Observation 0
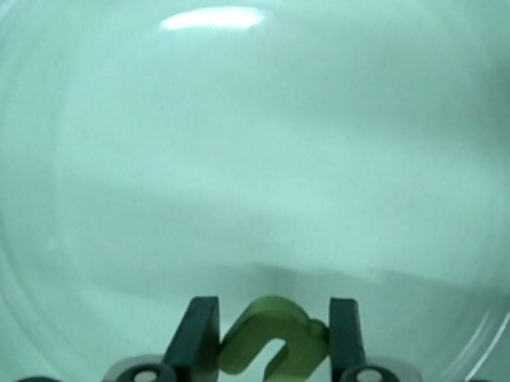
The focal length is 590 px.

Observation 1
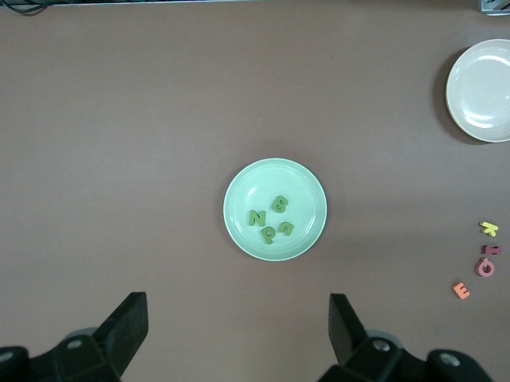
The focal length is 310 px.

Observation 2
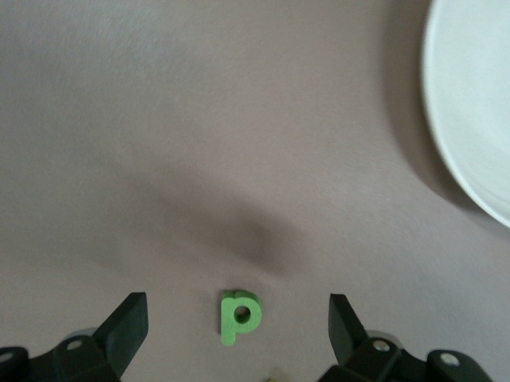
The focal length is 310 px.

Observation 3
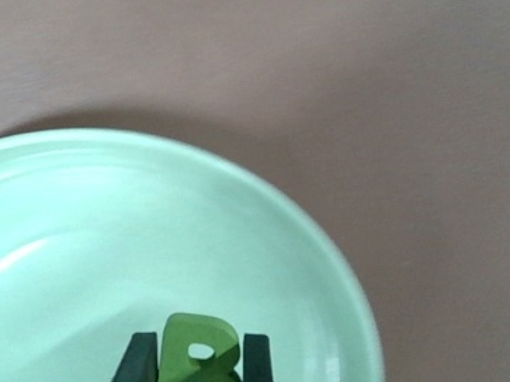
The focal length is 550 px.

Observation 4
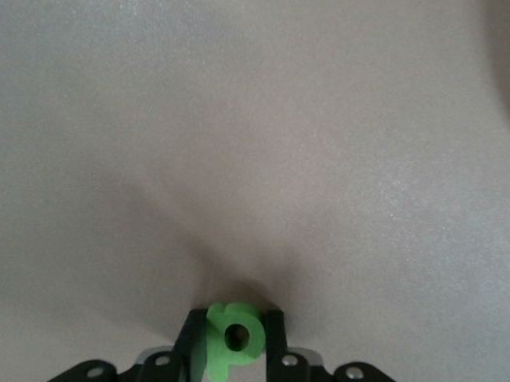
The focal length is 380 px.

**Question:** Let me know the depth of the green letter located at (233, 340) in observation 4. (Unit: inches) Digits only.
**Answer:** 6.0

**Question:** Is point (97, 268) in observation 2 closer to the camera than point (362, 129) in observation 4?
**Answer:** no

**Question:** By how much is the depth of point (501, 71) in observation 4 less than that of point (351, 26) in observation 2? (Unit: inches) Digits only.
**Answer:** 1.1

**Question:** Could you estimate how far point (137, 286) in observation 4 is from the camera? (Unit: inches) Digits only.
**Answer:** 6.0

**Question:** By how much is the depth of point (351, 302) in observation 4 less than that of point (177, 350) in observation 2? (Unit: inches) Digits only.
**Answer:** 1.7

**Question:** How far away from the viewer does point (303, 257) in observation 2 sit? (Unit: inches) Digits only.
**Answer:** 7.4

